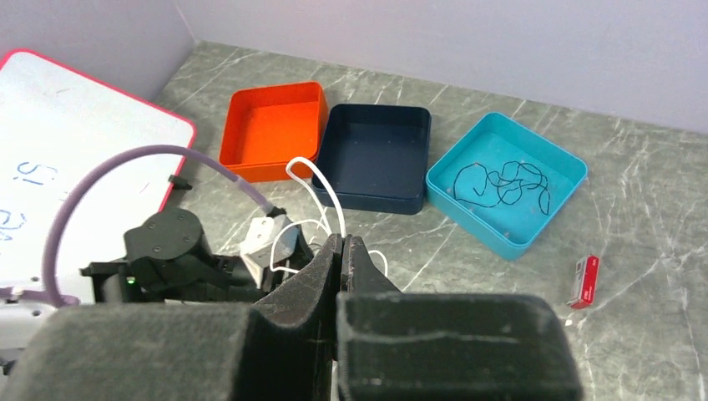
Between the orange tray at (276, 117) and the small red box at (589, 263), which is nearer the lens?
The small red box

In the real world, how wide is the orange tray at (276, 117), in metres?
0.193 metres

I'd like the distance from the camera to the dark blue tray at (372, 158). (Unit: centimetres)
66.7 centimetres

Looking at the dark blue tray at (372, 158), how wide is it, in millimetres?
192 millimetres

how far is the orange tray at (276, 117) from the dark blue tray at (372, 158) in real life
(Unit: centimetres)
23.0 centimetres

